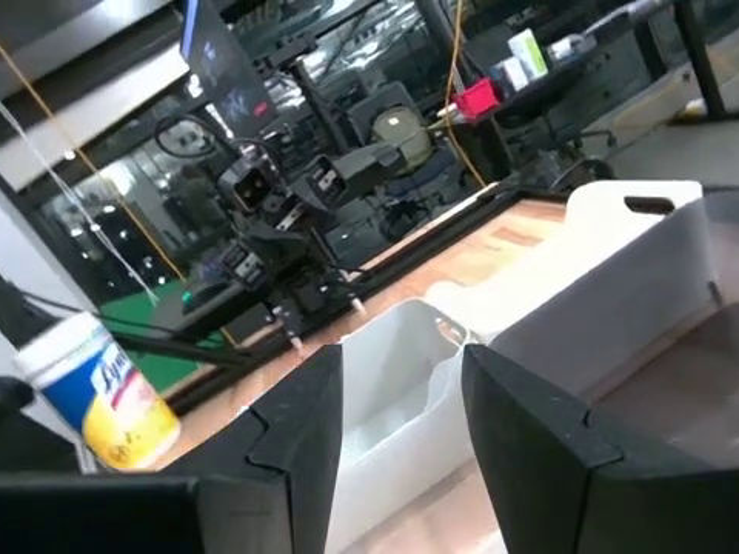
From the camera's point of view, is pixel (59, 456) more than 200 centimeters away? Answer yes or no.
No
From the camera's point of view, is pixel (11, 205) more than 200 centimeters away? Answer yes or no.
Yes
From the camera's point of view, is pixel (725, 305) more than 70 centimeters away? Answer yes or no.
No
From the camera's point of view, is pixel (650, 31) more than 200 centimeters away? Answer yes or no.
Yes
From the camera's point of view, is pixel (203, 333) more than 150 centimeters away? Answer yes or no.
No
